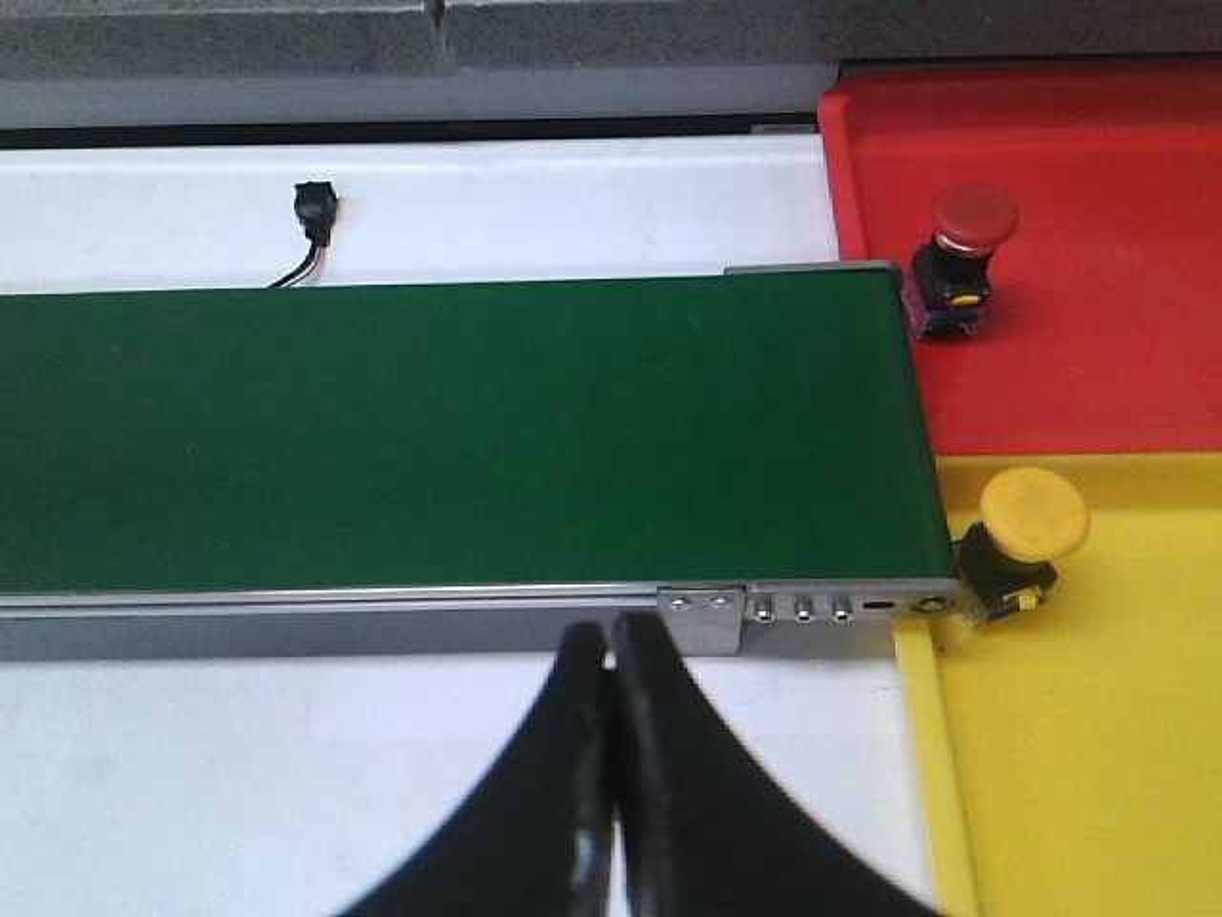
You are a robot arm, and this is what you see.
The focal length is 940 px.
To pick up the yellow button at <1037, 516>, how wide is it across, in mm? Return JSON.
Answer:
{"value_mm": 36}
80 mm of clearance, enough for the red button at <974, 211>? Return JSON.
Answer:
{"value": true}
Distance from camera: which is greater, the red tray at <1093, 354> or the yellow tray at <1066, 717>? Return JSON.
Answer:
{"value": "red tray"}
